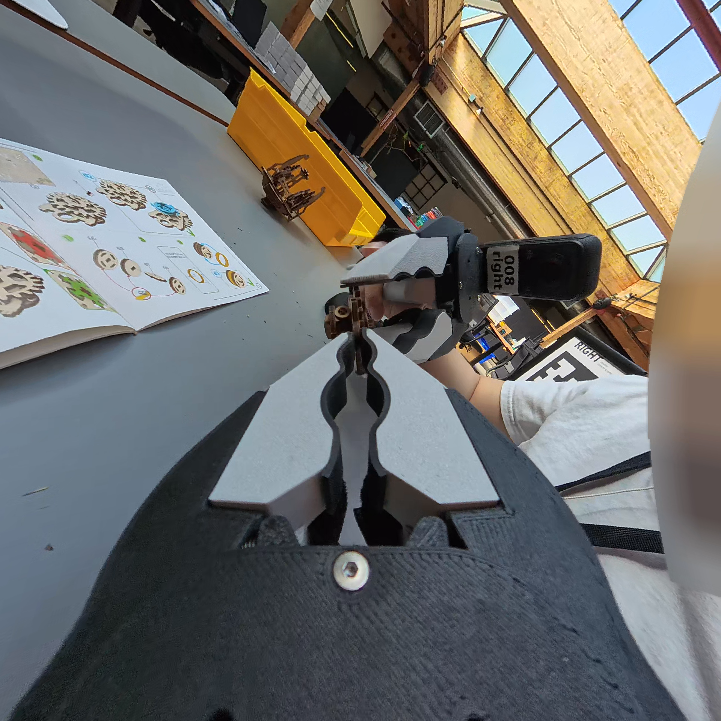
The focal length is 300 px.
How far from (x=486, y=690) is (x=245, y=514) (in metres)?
0.048

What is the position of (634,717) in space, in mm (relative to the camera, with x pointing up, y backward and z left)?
(-44, -37, -34)

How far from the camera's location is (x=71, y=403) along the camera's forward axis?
0.132 meters

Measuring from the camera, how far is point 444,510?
63 mm

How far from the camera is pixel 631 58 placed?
3.066 metres

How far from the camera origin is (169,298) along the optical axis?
0.202 m

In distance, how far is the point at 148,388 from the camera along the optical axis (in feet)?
0.528

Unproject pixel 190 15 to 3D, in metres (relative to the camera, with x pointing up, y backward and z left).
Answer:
(1.925, -1.690, 0.951)

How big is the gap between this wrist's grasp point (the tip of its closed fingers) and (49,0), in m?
0.566

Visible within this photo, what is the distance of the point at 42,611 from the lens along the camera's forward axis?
0.094 meters

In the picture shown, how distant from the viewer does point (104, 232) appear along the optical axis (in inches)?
7.77

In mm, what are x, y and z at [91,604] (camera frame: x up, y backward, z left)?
(-40, -50, 45)

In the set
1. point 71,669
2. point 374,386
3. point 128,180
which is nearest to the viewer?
point 71,669

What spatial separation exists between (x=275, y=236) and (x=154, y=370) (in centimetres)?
30.3

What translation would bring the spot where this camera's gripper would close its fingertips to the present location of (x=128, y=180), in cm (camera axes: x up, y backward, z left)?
(13.6, -10.0, 19.3)

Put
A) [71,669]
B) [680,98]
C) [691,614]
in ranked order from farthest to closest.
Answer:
[680,98]
[691,614]
[71,669]

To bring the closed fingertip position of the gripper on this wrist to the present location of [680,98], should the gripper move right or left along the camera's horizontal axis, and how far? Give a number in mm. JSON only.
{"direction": "right", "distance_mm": 3918}

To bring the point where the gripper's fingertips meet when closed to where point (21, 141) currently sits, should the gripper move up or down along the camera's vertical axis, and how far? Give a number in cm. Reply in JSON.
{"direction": "up", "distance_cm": 12.8}

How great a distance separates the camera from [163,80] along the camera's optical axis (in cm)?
46.5

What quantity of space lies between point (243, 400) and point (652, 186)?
505.8 cm

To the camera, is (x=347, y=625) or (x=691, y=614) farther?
(x=691, y=614)

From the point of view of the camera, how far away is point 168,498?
0.065 m

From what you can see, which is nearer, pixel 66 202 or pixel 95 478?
pixel 95 478

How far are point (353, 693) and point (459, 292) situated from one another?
0.235 meters

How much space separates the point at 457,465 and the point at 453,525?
0.015 m

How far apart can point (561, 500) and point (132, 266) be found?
0.250m

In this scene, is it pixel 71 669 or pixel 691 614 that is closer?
pixel 71 669
